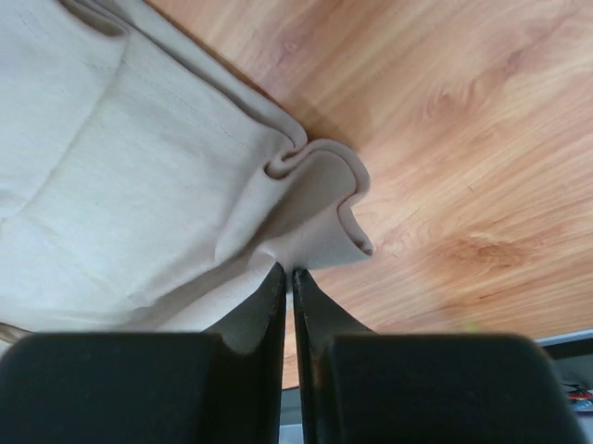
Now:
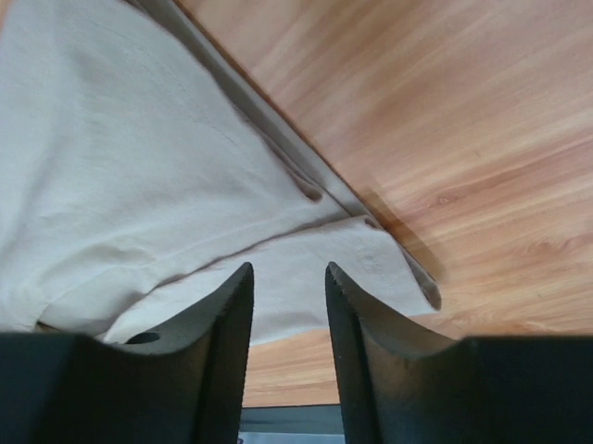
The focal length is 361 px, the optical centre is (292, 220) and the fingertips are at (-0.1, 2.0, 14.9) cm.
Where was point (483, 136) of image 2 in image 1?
out of view
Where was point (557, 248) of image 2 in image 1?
[462, 101]
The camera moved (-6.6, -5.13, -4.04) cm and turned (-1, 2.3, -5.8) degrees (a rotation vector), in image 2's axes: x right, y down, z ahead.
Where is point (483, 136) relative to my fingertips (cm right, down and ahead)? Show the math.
In image 1: out of view, so can't triangulate
Estimated depth ~ 13.0 cm
Right of the camera = (x - centre x) * depth / focal length = (483 - 292) * 13.0 / 361 = 6.9 cm
Down from the camera = (y - centre y) * depth / focal length = (136 - 220) * 13.0 / 361 = -3.0 cm
Offset = (right, down, depth) - fingertips = (6.9, -3.0, 13.0) - (-0.1, 2.0, 14.9) = (7.0, -5.0, -1.9) cm
Would the fingertips close on that exact spot? no
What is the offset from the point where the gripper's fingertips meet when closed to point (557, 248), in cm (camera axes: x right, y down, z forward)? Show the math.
In image 1: (462, 101)
Lens distortion: small
With the camera's turn undone = (462, 101) rotated by (1, -2.3, 5.8) degrees = (457, 113)
Shift in y = 113 - 248 = -135 px
Pixels from centre = 113 - 220 = -107 px
Depth = (focal length * move down - pixels from centre * move ahead) / shift = (361 * (-5.13) - (-107) * (-4.04)) / (-135) = (-1851.93 - 432.28) / (-135) = -2284.21 / (-135) = 16.9 cm
Right of the camera ~ 12.6 cm
Down from the camera ~ 1.3 cm
Offset = (right, down, depth) - fingertips = (12.6, 1.3, 16.9) - (-0.1, 2.0, 14.9) = (12.7, -0.7, 2.0) cm
Would the fingertips close on that exact spot? no
